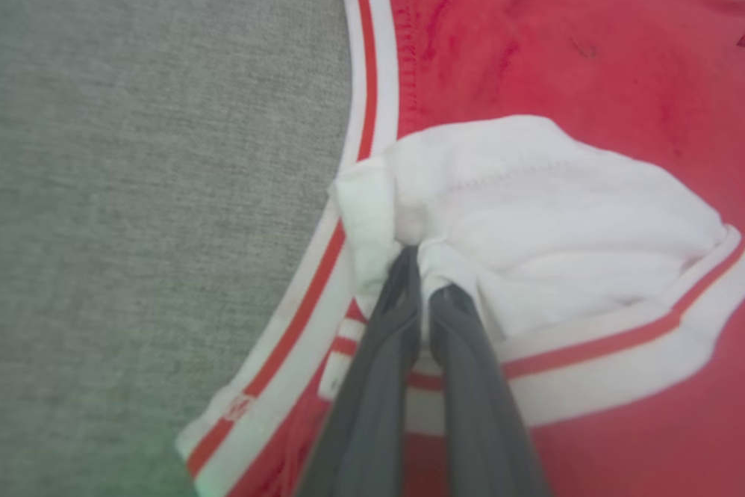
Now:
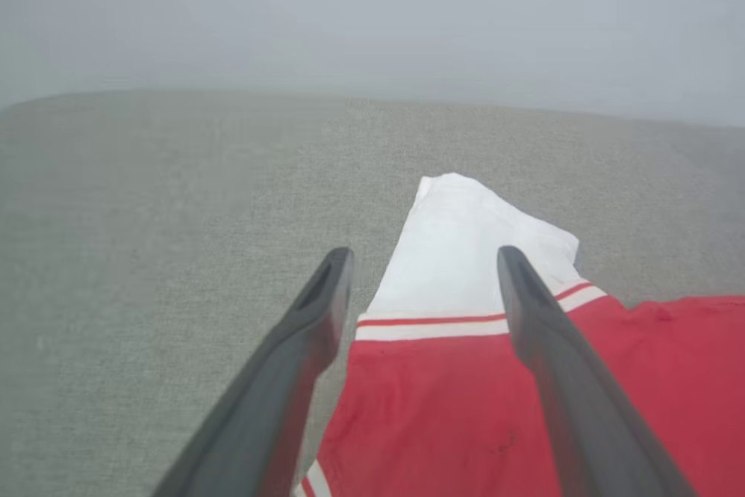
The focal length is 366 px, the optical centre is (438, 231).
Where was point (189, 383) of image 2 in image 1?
[39, 53]
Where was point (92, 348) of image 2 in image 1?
out of view
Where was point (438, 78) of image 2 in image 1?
out of view
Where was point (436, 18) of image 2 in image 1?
out of view
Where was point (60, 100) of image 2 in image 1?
out of view
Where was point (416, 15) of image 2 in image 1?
out of view
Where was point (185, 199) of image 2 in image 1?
out of view
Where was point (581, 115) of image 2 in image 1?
out of view
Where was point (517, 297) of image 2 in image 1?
moved
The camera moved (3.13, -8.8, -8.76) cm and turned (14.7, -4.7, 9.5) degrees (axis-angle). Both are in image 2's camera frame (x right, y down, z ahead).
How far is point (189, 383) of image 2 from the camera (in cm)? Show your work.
In image 1: (39, 53)
Lens distortion: too large to triangulate
Estimated depth ≈ 19.6 cm
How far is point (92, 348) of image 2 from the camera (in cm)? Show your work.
In image 1: out of view, so can't triangulate
Estimated depth ≈ 20.1 cm
